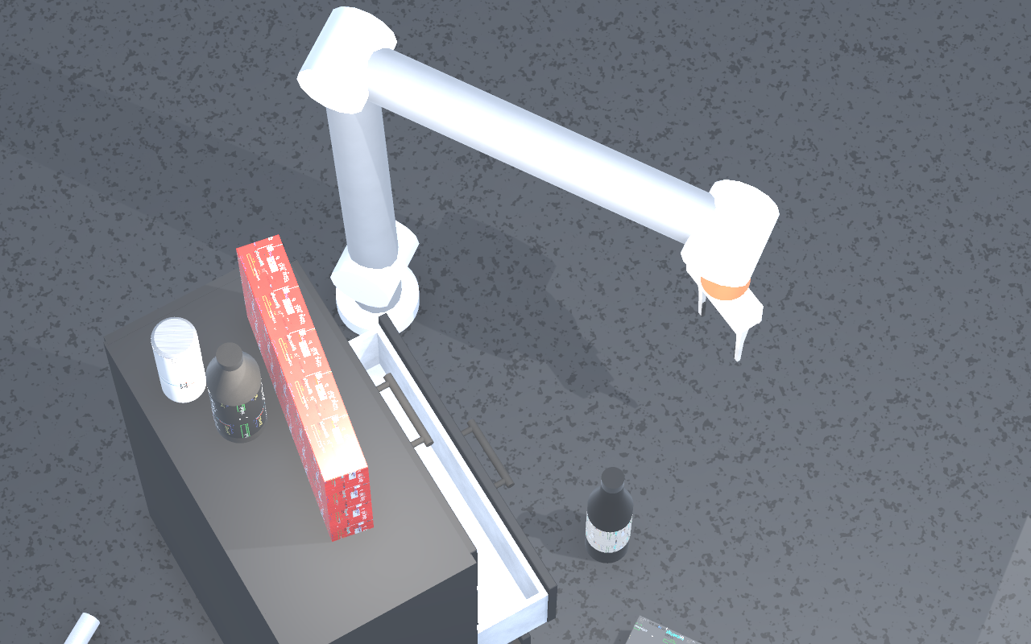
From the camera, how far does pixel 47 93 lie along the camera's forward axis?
4.517 m

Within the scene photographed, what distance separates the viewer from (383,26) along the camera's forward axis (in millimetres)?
3762

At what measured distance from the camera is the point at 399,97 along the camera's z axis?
374.7 centimetres

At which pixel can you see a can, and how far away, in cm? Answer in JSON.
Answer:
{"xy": [178, 359], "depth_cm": 358.6}

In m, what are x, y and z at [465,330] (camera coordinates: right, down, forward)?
(-0.069, 0.012, 4.363)

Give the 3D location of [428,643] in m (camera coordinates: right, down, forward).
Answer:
(-0.104, 0.386, 3.773)

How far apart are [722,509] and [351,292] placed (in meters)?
0.583

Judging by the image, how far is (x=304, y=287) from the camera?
3767 millimetres

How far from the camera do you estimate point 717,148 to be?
4.487 meters

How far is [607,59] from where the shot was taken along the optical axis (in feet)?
14.920

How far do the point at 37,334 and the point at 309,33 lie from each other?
60.4 cm

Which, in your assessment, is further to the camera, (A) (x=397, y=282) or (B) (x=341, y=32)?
(A) (x=397, y=282)

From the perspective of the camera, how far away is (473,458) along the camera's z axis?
13.082ft

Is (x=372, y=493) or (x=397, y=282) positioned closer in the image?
(x=372, y=493)

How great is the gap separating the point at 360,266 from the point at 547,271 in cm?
31.8

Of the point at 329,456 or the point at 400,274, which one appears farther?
the point at 400,274

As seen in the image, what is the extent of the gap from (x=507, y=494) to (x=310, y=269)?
0.437 meters

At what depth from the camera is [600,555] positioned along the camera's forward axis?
13.766 ft
